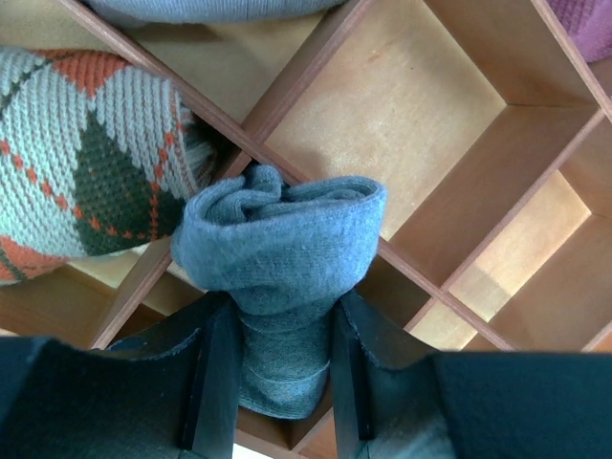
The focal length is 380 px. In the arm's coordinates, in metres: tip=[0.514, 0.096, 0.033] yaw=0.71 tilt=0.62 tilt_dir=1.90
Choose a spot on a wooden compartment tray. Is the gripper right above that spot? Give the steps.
Wooden compartment tray: pixel (449, 115)
Spot straight below the gripper: (289, 276)
Offset right in the image ≈ 0.069 m
Offset up in the image ≈ 0.062 m
Image right, in the arm's axes = (cos(yaw), sin(yaw)) = (cos(0.71), sin(0.71)) = (0.758, 0.652)
Image up, in the arm's axes = (-sin(yaw), cos(yaw)) = (-0.652, 0.758)
Move = offset right × image right + offset up × image up = 0.069 × (0.758, 0.652) + 0.062 × (-0.652, 0.758) = (0.012, 0.092) m
Goal = tip + move = (0.514, 0.096) + (0.012, 0.092) = (0.526, 0.188) m
Length of the move = √(0.012² + 0.092²) = 0.093 m
Lined up (within 0.02 m)? 0.093 ≥ 0.02, so no
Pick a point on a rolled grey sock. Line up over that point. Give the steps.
Rolled grey sock: pixel (278, 249)
Spot straight below the gripper: (289, 276)
Offset right in the image ≈ -0.013 m
Offset up in the image ≈ 0.030 m
Image right, in the arm's axes = (cos(yaw), sin(yaw)) = (cos(0.71), sin(0.71)) = (0.758, 0.652)
Image up, in the arm's axes = (-sin(yaw), cos(yaw)) = (-0.652, 0.758)
Move = offset right × image right + offset up × image up = -0.013 × (0.758, 0.652) + 0.030 × (-0.652, 0.758) = (-0.029, 0.014) m
Goal = tip + move = (0.514, 0.096) + (-0.029, 0.014) = (0.485, 0.110) m
Length of the move = √((-0.029)² + 0.014²) = 0.032 m
Lined up before moving (within 0.02 m)? 0.032 ≥ 0.02, so no
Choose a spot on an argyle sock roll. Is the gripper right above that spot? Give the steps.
Argyle sock roll: pixel (87, 163)
Spot straight below the gripper: (289, 276)
Offset right in the image ≈ -0.057 m
Offset up in the image ≈ 0.050 m
Image right, in the arm's axes = (cos(yaw), sin(yaw)) = (cos(0.71), sin(0.71)) = (0.758, 0.652)
Image up, in the arm's axes = (-sin(yaw), cos(yaw)) = (-0.652, 0.758)
Move = offset right × image right + offset up × image up = -0.057 × (0.758, 0.652) + 0.050 × (-0.652, 0.758) = (-0.076, 0.001) m
Goal = tip + move = (0.514, 0.096) + (-0.076, 0.001) = (0.438, 0.097) m
Length of the move = √((-0.076)² + 0.001²) = 0.076 m
Lined up (within 0.02 m)? 0.076 ≥ 0.02, so no
